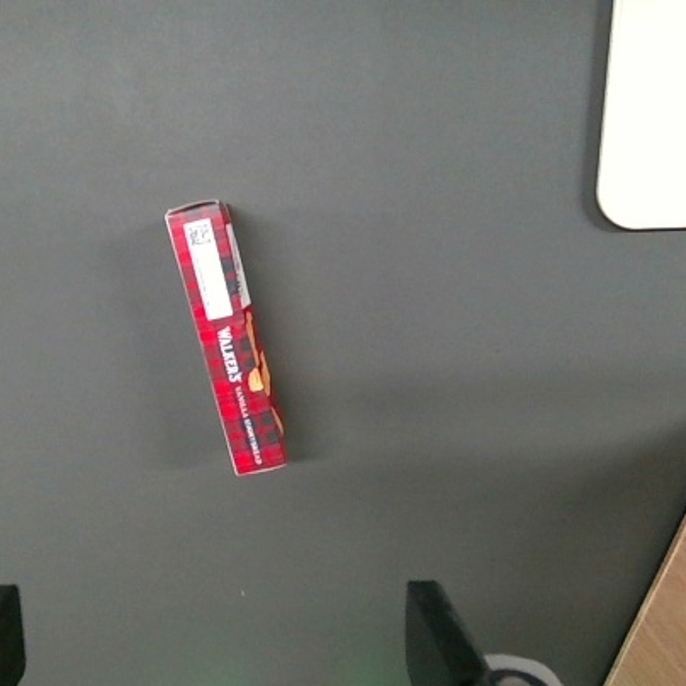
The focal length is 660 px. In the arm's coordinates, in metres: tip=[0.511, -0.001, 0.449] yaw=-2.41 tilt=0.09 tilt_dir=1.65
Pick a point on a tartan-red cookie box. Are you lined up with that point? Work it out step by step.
Tartan-red cookie box: pixel (202, 231)
Going straight down, the gripper lands at: (267, 317)
Gap right in the image: about -0.044 m
Gap up in the image: about 0.078 m
Image right, in the arm's axes = (cos(yaw), sin(yaw)) = (cos(-2.41), sin(-2.41)) = (-0.744, -0.668)
Image up, in the arm's axes = (-sin(yaw), cos(yaw)) = (0.668, -0.744)
Move = gap right * image right + gap up * image up = -0.044 * (-0.744, -0.668) + 0.078 * (0.668, -0.744) = (0.085, -0.029) m
Goal = tip + move = (0.511, -0.001) + (0.085, -0.029) = (0.596, -0.030) m
Length of the move = sqrt(0.085^2 + (-0.029)^2) = 0.090 m
Lined up (within 0.02 m)? 0.090 >= 0.02, so no
